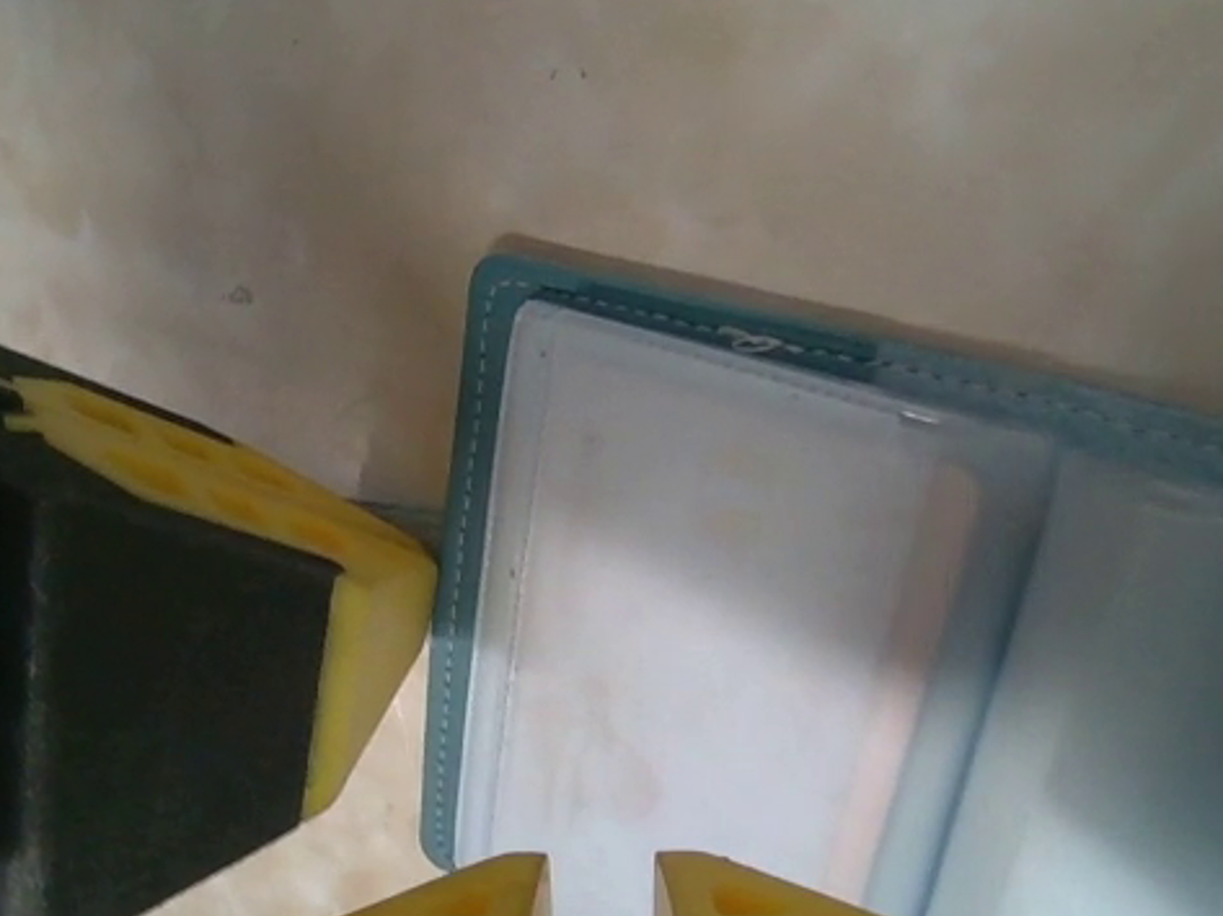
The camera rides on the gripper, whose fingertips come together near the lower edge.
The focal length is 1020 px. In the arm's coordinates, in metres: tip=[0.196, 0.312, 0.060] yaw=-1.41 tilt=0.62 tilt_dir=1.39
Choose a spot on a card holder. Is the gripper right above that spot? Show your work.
Card holder: pixel (753, 609)
Spot straight below the gripper: (787, 727)
Gap right in the picture ≈ -0.006 m
Gap up in the picture ≈ 0.014 m
Picture right, in the arm's axes = (cos(yaw), sin(yaw)) = (cos(-1.41), sin(-1.41)) = (0.160, -0.987)
Picture up, in the arm's axes = (-sin(yaw), cos(yaw)) = (0.987, 0.160)
Move = gap right × picture right + gap up × picture up = -0.006 × (0.160, -0.987) + 0.014 × (0.987, 0.160) = (0.013, 0.008) m
Goal = tip + move = (0.196, 0.312) + (0.013, 0.008) = (0.209, 0.320) m
Distance to move = √(0.013² + 0.008²) = 0.015 m
Lined up (within 0.02 m)? 0.015 < 0.02, so yes
